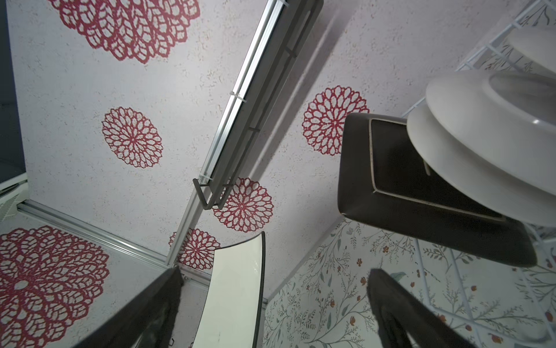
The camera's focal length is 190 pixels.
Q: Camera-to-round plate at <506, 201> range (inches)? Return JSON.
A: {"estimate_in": 7.0}
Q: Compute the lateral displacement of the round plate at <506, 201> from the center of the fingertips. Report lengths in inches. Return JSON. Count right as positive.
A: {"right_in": 8.4}
